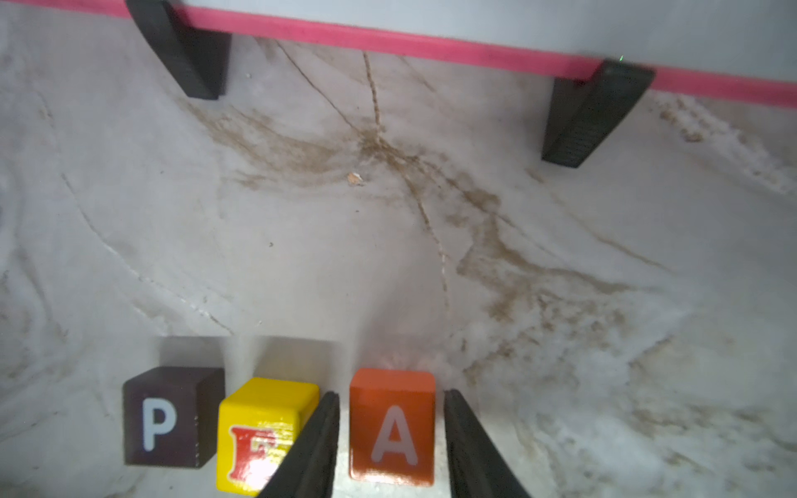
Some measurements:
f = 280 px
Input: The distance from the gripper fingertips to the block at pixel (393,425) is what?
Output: Close to 7 millimetres.
